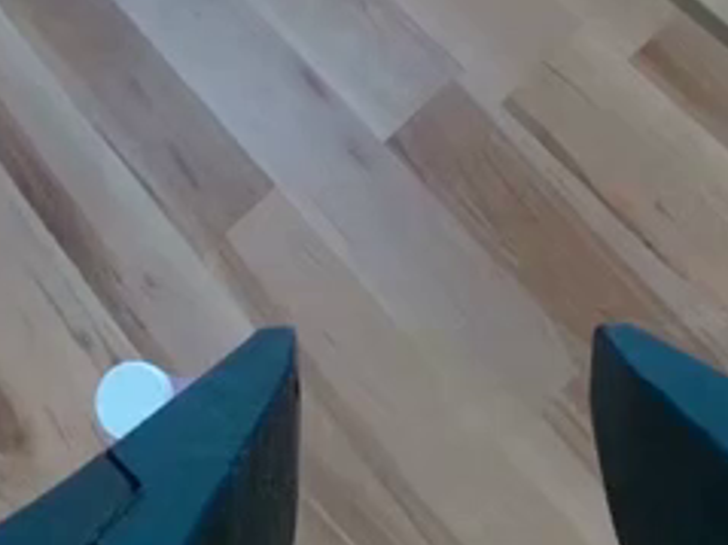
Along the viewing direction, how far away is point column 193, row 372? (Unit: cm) 40.1 centimetres
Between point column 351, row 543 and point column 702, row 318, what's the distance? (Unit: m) 0.152 metres
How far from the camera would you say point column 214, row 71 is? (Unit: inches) 16.7 inches
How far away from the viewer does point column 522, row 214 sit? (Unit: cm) 37.9 centimetres
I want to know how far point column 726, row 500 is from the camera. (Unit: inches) 3.0 inches
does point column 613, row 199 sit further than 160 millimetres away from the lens yes
